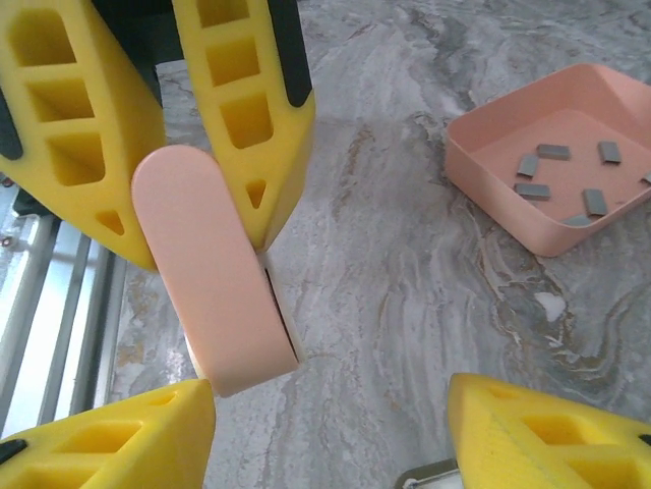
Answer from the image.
1. Ranking the spot at <49, 235> and the spot at <594, 329> by distance from the camera, which comes out farther?
the spot at <49, 235>
2. Find out if the spot at <539, 379> is farther than 10 cm from the camera
yep
3. Distance between the spot at <539, 379> and the spot at <65, 84> please
It comes to 26.4 cm.
4. Estimate how far from the lens the spot at <65, 84> is.
Estimated at 8.3 cm.
5. Depth estimate for the spot at <252, 259>, please.
Roughly 9.2 cm.
6. Can you tell if the spot at <429, 286> is more than 56 cm away from the camera?
nope
